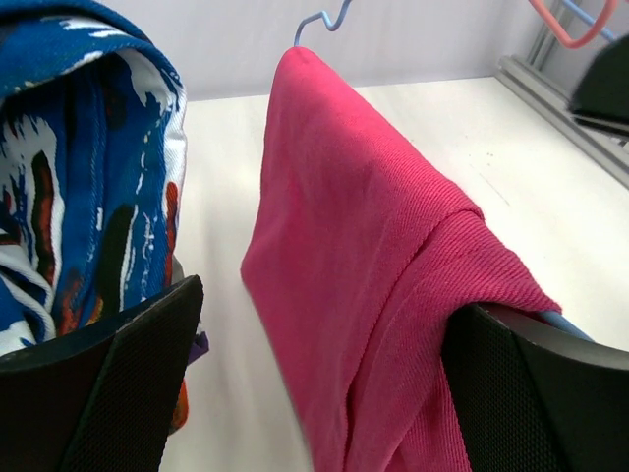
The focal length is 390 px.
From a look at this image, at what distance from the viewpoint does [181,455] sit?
300mm

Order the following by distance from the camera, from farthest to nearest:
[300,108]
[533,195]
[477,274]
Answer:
1. [533,195]
2. [300,108]
3. [477,274]

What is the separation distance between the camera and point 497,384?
0.092 m

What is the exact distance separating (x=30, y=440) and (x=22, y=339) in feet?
0.325

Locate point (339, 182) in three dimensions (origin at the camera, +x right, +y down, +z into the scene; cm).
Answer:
(1.1, -2.8, 18.8)

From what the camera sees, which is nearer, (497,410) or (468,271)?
(497,410)

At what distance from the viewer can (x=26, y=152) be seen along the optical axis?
172 millimetres

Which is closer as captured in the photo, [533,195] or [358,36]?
[533,195]

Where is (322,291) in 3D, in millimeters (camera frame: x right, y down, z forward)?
(3, 31, 227)

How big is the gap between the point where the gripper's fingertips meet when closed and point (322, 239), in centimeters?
6.9

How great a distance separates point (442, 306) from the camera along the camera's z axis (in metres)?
0.120

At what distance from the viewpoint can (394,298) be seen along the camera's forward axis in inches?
5.40

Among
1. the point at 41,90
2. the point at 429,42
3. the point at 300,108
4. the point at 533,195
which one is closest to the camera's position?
the point at 41,90

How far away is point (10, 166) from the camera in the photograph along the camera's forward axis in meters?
0.176

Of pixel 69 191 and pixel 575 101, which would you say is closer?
pixel 575 101

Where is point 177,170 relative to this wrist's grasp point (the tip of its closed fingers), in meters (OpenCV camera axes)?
(-0.060, -0.048, 0.019)

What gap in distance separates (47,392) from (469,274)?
0.106 m

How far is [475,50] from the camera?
2.385 ft

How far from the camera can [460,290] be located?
0.115 metres

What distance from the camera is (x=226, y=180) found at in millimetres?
513

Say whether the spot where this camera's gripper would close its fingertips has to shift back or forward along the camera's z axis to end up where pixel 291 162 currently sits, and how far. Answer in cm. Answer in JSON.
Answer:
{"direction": "forward", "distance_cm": 9.5}

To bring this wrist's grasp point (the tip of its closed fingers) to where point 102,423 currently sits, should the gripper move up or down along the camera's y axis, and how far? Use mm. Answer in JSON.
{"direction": "down", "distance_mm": 22}

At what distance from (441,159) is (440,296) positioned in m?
0.491

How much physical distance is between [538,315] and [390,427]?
0.216ft

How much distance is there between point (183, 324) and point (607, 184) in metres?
0.643

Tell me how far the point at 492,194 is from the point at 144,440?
1.717 feet

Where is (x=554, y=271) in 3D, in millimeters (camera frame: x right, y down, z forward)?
(274, 38, 440)
